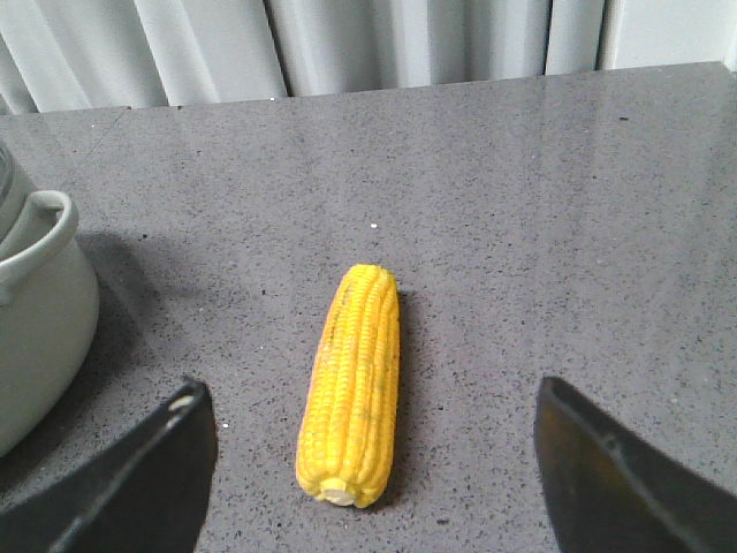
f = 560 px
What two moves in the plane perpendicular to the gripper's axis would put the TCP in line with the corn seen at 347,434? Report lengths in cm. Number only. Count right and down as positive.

(-1.2, 10.7)

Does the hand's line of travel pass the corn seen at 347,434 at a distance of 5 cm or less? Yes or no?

No.

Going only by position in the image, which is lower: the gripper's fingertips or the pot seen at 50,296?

The gripper's fingertips.

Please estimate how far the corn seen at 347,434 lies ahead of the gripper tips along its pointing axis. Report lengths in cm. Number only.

13.5

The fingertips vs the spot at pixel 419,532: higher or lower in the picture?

Higher.

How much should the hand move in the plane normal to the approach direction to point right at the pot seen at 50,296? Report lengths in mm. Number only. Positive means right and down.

(-193, 68)

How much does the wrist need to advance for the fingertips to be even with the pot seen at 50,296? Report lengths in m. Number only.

0.220

